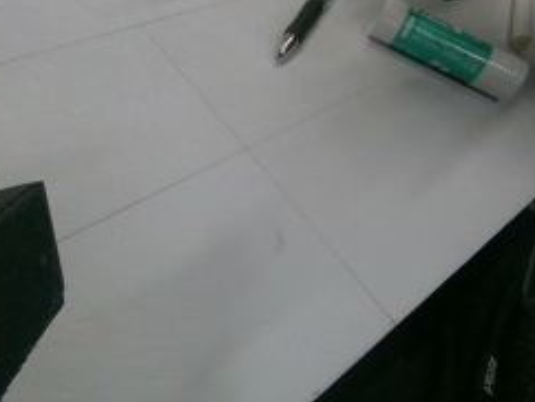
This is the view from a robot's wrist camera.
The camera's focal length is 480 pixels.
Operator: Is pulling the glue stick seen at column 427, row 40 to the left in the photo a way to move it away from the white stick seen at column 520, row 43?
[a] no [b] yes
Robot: b
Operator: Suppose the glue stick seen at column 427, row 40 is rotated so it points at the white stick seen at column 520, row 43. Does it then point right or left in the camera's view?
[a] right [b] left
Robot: a
